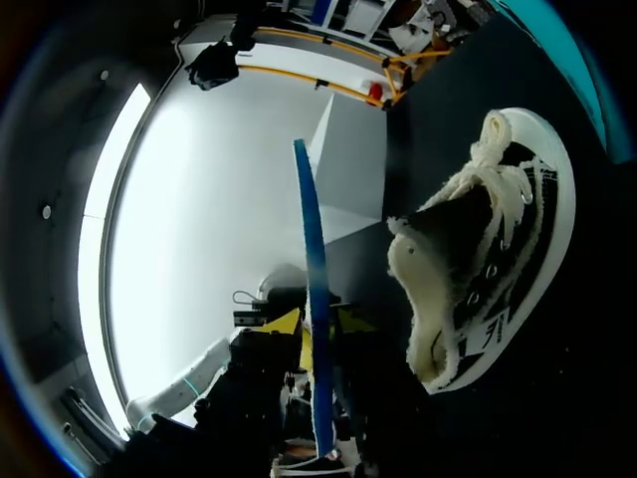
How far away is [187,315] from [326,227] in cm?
151.6

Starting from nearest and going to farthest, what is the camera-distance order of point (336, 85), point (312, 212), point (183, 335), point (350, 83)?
1. point (312, 212)
2. point (336, 85)
3. point (183, 335)
4. point (350, 83)

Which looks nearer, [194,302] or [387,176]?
[387,176]

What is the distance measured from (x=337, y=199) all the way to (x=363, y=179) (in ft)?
0.235

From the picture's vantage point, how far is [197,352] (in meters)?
1.347

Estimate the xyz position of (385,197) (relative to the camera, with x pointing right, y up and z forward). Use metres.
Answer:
(0.129, 0.077, 0.393)

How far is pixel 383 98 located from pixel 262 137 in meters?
1.369

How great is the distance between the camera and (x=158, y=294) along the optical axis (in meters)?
1.327

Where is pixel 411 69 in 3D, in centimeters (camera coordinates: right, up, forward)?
(95.5, 174.9, 151.5)

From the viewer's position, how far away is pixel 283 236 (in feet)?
5.238

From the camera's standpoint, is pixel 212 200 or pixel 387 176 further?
pixel 212 200

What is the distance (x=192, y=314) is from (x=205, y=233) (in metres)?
0.660

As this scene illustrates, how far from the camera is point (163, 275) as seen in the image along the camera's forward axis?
1.352 metres

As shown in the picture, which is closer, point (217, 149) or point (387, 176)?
point (387, 176)

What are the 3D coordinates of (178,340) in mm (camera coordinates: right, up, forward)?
(-1187, -865, 1324)

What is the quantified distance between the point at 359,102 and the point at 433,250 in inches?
18.77

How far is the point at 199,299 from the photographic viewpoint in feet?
4.607

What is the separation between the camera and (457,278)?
8.5 centimetres

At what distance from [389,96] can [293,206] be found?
1.652 m

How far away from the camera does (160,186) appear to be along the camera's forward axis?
1.391m

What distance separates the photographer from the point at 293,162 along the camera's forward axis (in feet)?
5.468

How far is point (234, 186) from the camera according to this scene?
1538mm

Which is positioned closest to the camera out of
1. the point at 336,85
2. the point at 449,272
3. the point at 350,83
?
the point at 449,272
